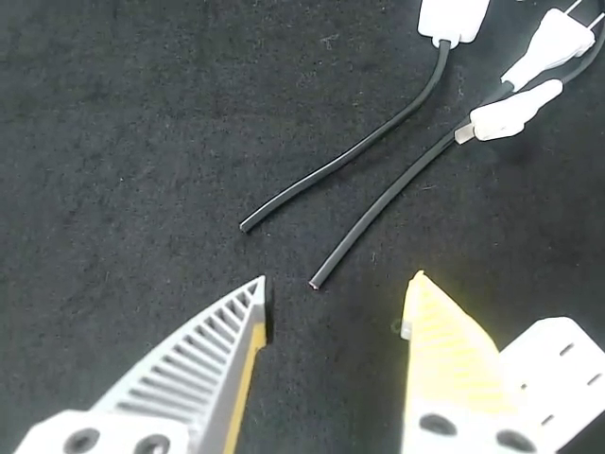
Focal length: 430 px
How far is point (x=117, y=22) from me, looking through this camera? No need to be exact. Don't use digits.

Two hundred twenty-nine millimetres

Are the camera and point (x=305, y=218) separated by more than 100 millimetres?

Yes

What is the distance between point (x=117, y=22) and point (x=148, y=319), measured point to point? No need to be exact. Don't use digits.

One hundred fifty-eight millimetres

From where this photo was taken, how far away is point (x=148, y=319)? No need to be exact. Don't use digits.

One hundred seventy-nine millimetres

